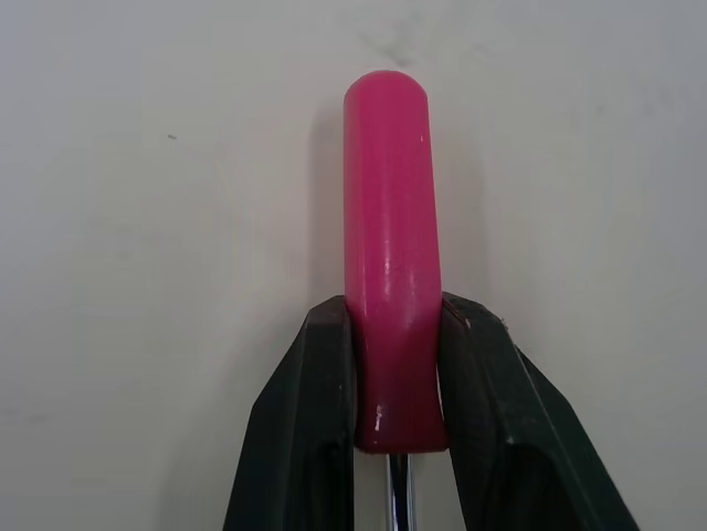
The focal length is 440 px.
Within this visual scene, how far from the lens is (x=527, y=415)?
6.1 cm

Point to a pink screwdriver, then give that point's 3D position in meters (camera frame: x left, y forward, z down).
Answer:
(389, 221), at (-0.007, 0.092, -0.010)

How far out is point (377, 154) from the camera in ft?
0.322

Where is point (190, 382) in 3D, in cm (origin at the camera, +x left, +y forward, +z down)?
(3.7, 9.5, 2.6)

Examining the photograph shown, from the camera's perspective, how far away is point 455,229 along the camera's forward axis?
0.377ft

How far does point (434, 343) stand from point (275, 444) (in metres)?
0.038

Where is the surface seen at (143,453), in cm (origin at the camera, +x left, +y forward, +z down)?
(4.5, 9.0, 3.9)

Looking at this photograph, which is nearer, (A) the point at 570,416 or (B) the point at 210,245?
(A) the point at 570,416

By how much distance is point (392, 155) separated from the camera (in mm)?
98

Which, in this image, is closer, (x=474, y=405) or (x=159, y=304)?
(x=474, y=405)

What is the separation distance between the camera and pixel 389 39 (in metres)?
0.136

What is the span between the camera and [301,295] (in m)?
0.104

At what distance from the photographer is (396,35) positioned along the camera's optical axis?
137mm

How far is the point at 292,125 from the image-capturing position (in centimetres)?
12.0

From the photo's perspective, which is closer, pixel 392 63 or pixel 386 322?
pixel 386 322

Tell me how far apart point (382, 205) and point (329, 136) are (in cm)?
3.7

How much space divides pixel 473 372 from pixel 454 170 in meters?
0.069

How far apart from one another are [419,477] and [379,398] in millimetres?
25
